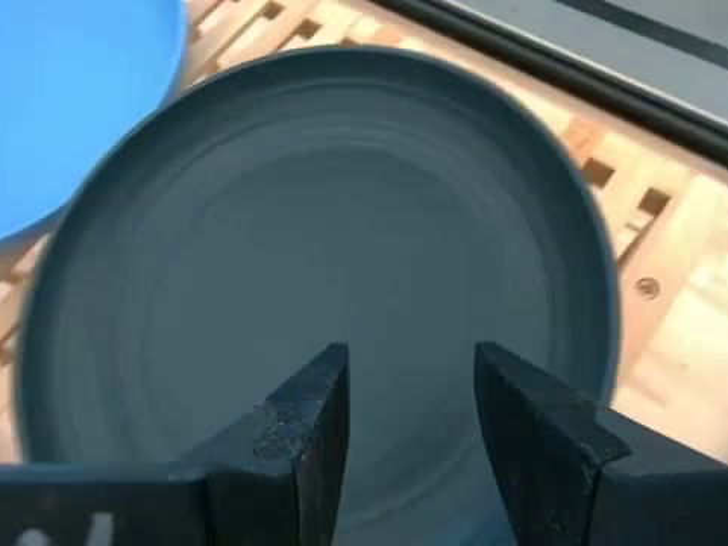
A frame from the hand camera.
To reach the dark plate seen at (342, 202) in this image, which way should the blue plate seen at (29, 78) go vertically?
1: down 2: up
1
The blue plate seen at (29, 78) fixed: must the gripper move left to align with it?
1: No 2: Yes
2
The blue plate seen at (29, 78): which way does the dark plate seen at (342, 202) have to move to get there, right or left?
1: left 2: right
1
